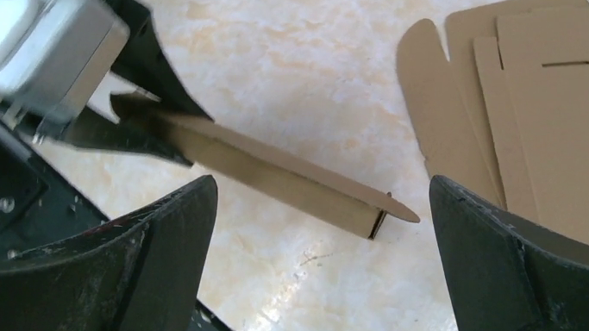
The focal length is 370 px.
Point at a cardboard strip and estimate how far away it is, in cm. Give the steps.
Position in the image: (306, 186)
Edges: (113, 107), (383, 219)
Span in the image = √((383 - 113)² + (219 - 107)²) = 292 px
Real span ≈ 19.9 cm
Distance from the camera = focal length · real span / span in the image = 370 · 19.9 / 292 = 25.2 cm
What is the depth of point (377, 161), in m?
0.383
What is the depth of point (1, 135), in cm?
41.7
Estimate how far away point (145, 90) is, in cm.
24.8
